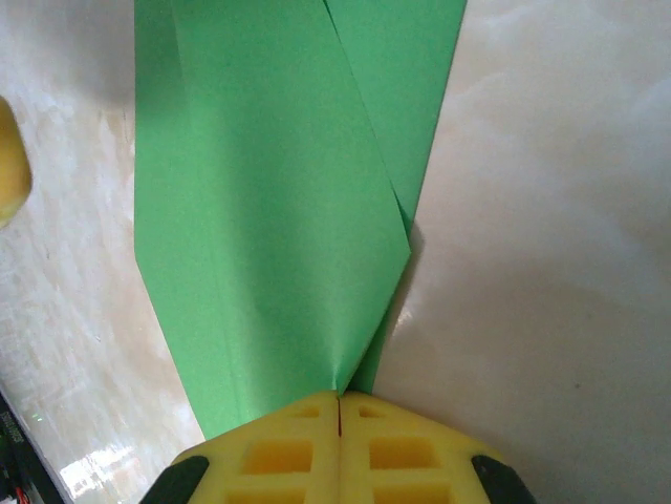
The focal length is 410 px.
How far from the camera would you say pixel x=87, y=151 is, in cm? Number only. -> 15.2
How far from the camera would you say pixel x=372, y=253 is, in cm? Number only. -> 7.7
How far from the camera would you say pixel x=365, y=222 is, in cm? Number only. -> 7.6
How far from the camera would you say pixel x=91, y=474 is, in cm? Number only. -> 24.2
How far from the camera would you say pixel x=273, y=438 is, in cm? Number only. -> 7.1
